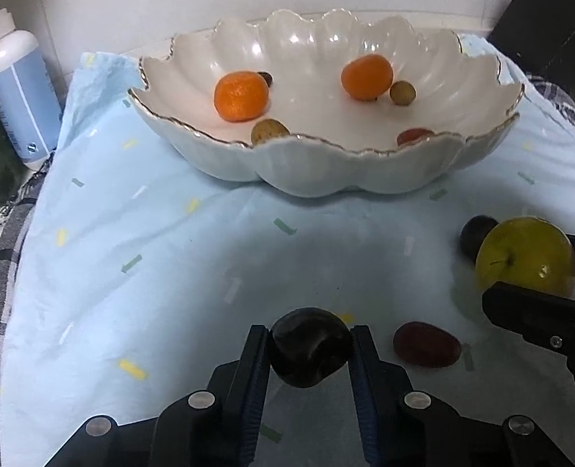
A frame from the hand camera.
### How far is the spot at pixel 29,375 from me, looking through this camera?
0.134 metres

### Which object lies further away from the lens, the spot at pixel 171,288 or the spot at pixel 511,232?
the spot at pixel 171,288

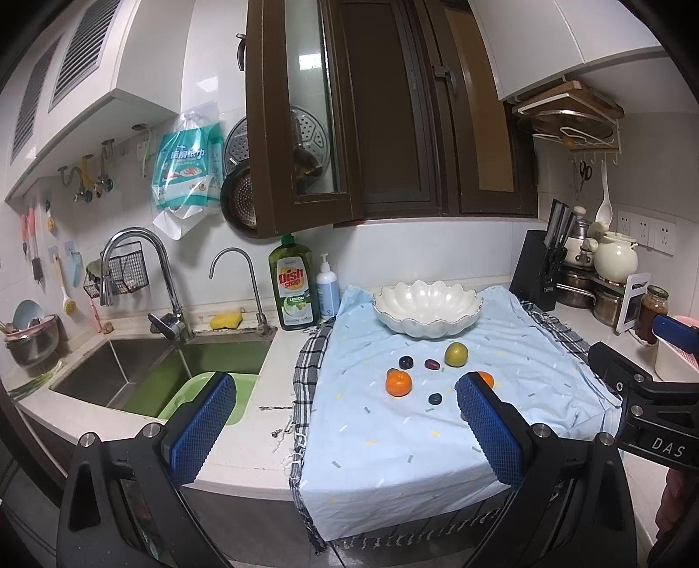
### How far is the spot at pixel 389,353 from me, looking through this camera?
0.556 metres

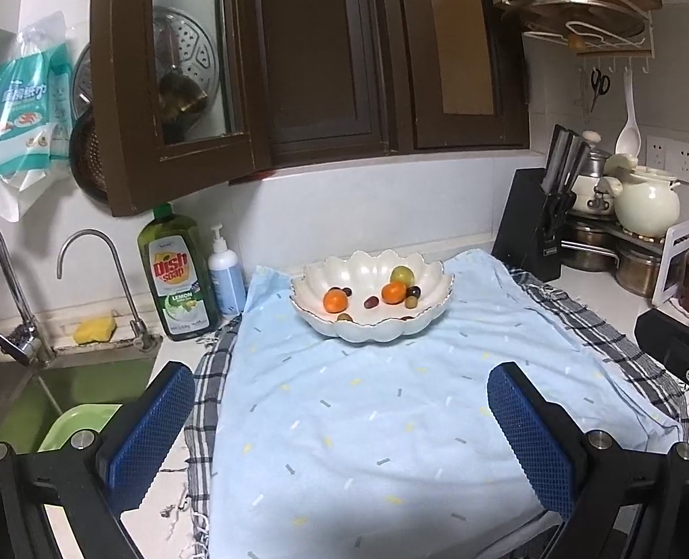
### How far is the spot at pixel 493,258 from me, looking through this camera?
0.745 metres

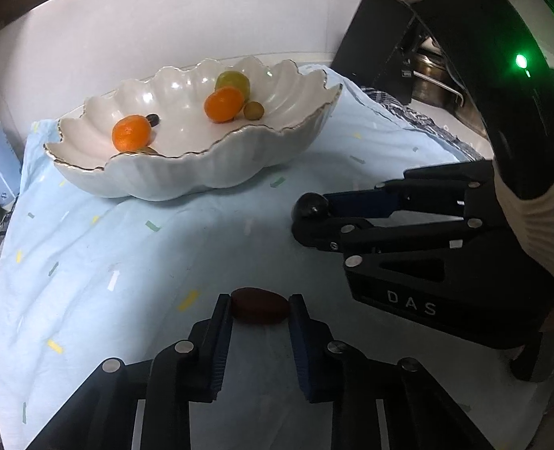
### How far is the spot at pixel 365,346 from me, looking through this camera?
0.113 metres

